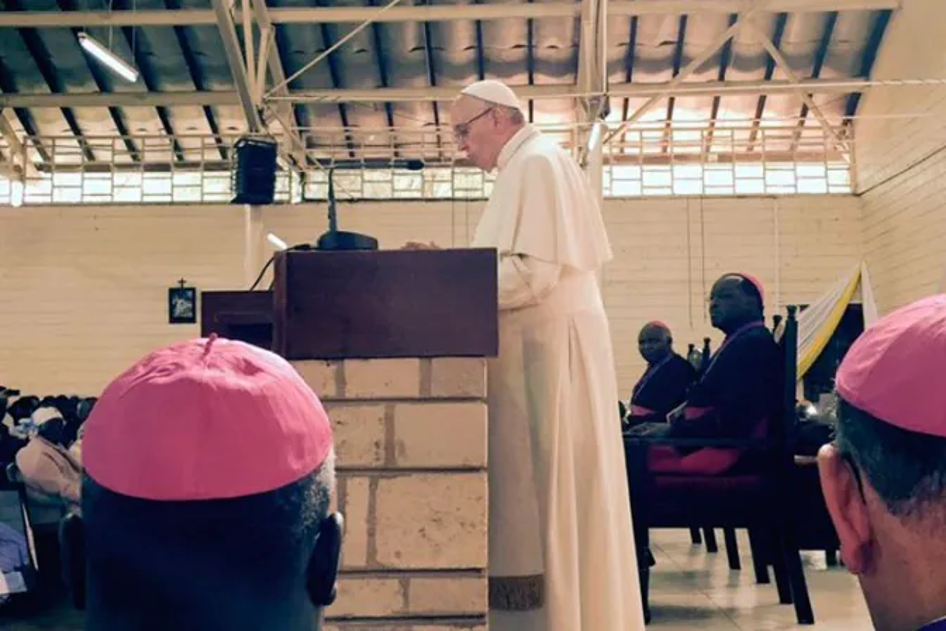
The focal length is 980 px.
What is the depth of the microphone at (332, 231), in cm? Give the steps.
Edges: (332, 168), (332, 250)
Actual span parallel to the image plane: about 16.6 cm
Span in the image = 250 - 168 = 82 px
Depth = focal length * actual span / span in the image = 980 * 16.6 / 82 = 198.4 cm
